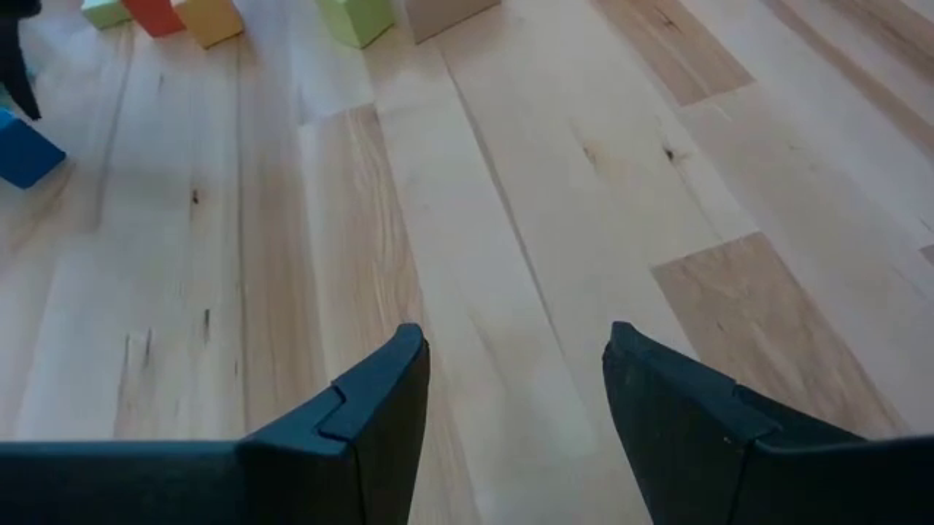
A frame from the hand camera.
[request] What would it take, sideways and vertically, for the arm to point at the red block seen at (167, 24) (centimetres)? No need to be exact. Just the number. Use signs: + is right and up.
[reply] (-22, 10)
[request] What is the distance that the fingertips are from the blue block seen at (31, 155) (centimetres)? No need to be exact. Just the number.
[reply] 31
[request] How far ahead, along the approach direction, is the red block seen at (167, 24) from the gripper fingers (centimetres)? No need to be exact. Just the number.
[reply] 27
